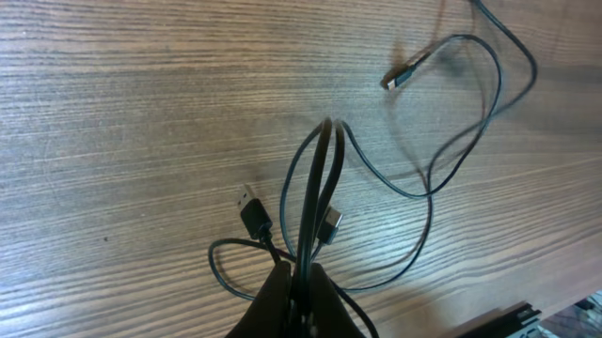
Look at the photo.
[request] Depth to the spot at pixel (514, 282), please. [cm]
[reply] About 42.6cm from the camera.
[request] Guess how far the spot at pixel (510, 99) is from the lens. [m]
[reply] The camera is 0.309m from the spot at pixel (510, 99).
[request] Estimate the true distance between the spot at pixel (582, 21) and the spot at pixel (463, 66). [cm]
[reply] Close to 17.2cm.
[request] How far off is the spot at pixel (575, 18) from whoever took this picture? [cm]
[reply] Its depth is about 31.3cm.
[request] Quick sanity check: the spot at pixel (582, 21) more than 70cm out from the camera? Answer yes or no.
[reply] No.
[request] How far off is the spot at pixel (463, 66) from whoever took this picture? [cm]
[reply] Somewhere near 27.1cm.
